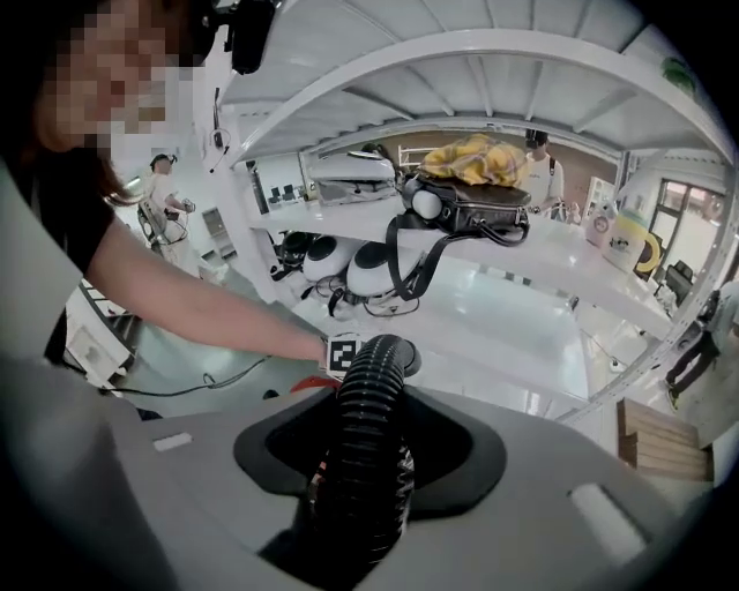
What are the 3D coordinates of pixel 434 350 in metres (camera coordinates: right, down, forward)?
(0.234, 0.180, 0.590)

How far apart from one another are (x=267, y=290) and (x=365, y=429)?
5.341ft

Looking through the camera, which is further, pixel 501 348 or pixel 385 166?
pixel 385 166

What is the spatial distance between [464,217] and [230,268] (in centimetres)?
384.3

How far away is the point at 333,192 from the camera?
2.573 ft

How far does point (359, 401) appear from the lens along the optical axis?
8.9 centimetres

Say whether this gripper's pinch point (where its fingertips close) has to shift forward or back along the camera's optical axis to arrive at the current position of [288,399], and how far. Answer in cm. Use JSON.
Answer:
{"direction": "back", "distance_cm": 2.7}

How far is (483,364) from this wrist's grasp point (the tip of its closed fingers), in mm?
564

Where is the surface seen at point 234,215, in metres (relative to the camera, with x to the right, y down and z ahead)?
(-0.963, -0.609, 0.997)

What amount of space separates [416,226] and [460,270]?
0.687 m

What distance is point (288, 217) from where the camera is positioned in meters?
0.767

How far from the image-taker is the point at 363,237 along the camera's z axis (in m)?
0.502

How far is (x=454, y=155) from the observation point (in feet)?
0.975

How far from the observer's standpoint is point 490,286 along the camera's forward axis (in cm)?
78.6

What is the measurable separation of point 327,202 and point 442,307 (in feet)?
2.540

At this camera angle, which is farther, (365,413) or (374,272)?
(374,272)

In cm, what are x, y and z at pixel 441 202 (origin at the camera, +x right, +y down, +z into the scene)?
(17.2, -23.2, 36.6)

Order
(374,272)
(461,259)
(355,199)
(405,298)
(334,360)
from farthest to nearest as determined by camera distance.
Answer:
(355,199), (374,272), (405,298), (461,259), (334,360)

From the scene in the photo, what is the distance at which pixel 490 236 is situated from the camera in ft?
0.970

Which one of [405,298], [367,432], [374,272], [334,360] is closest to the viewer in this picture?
[367,432]

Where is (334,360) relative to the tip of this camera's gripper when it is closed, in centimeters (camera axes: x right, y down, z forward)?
(-5.1, 4.8, 17.3)

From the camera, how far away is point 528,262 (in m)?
0.272

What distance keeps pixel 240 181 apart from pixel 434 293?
4.678ft

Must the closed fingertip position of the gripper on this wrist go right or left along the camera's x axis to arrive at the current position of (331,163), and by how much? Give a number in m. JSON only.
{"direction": "left", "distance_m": 0.169}

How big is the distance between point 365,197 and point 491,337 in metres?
0.822

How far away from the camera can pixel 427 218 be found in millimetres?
398

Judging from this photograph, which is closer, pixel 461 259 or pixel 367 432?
pixel 367 432
